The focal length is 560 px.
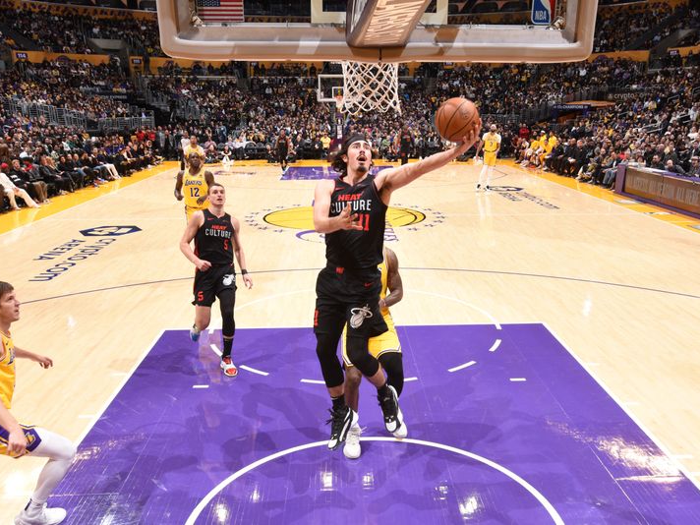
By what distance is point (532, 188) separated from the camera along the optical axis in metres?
16.8

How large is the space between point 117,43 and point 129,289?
3199 centimetres

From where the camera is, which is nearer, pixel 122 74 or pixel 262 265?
pixel 262 265

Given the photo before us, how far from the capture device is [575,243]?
10.1m

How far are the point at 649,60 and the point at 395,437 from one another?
3228 centimetres

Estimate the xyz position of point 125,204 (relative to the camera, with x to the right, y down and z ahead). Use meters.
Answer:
(-5.57, -1.43, 14.09)

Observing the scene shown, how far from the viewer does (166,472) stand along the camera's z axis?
3757 millimetres

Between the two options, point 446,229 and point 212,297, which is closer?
point 212,297

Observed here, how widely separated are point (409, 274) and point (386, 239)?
2.25m

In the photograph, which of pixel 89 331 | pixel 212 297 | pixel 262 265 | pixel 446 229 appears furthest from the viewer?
pixel 446 229

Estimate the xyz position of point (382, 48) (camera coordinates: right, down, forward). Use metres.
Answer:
(0.34, -2.18, 5.75)

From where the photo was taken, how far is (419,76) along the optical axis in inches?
1276

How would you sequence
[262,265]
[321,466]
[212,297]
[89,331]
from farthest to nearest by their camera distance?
1. [262,265]
2. [89,331]
3. [212,297]
4. [321,466]

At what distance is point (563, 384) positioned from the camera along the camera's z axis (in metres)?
4.86

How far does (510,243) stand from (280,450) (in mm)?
7232

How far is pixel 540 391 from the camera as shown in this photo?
4.74m

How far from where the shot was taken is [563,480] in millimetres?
3612

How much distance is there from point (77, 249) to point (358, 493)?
26.4ft

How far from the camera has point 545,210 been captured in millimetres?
13249

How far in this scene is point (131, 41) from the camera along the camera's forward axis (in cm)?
3429

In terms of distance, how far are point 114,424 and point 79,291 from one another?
12.5 feet

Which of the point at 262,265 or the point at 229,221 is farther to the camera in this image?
the point at 262,265

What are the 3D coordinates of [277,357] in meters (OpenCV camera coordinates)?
(-0.70, 0.93, 5.52)
